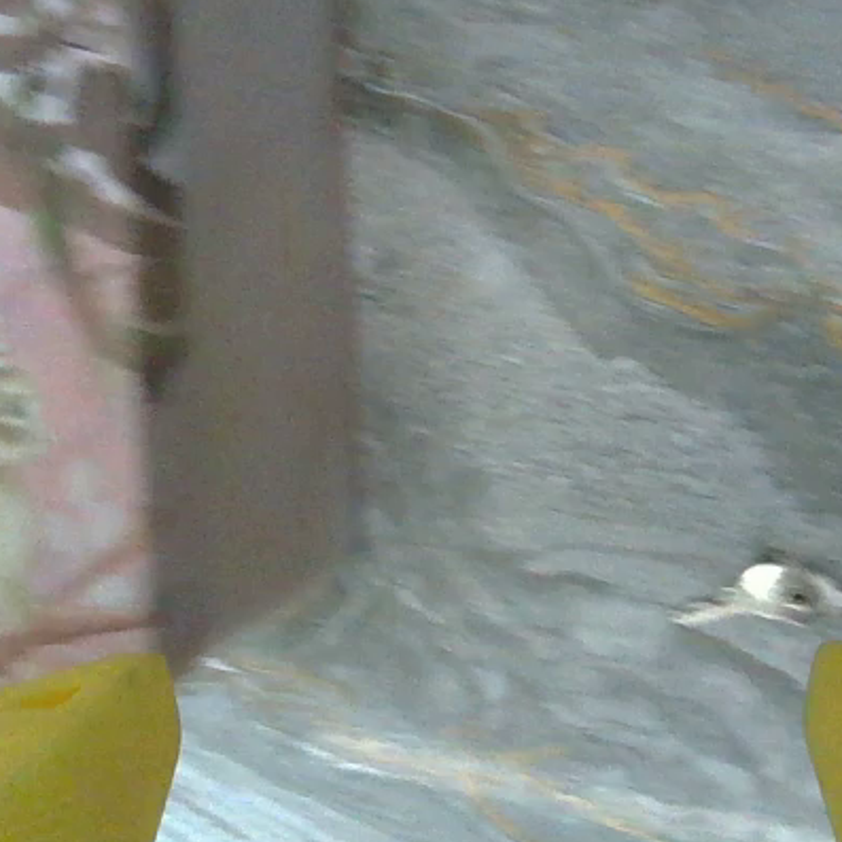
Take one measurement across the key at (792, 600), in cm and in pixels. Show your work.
Physical size ≈ 1.4 cm
Opposite edges: (792, 562), (793, 622)
Size in the image = √((793 − 792)² + (622 − 562)²) = 60 px
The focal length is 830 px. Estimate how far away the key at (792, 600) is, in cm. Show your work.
Depth = focal length × physical size / size in the image = 830 × 1.4 / 60 = 19.4 cm
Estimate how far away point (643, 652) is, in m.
0.200
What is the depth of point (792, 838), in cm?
19.2
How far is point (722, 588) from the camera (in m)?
0.194
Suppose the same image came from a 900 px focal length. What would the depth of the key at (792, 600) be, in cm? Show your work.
Depth = focal length × physical size / size in the image = 900 × 1.4 / 60 = 21.0 cm
